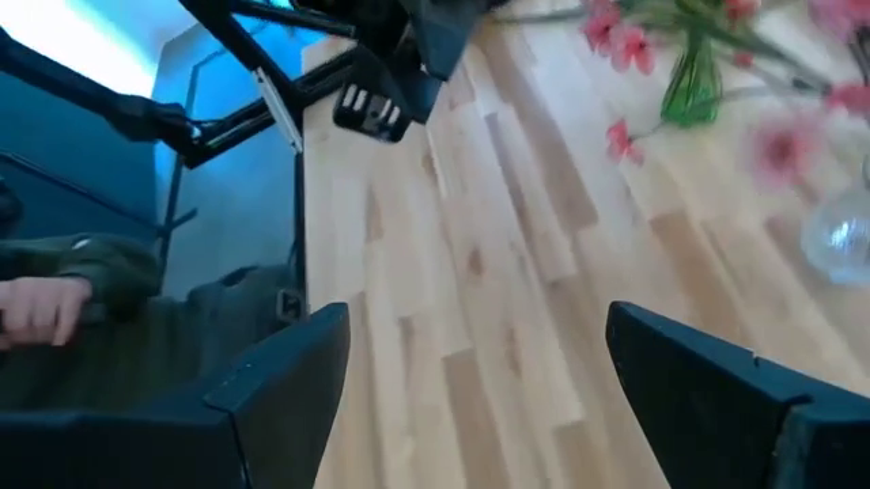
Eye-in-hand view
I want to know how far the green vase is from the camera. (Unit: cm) 47.8 centimeters
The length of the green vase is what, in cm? 9.1 centimeters
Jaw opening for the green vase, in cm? 5.3 centimeters
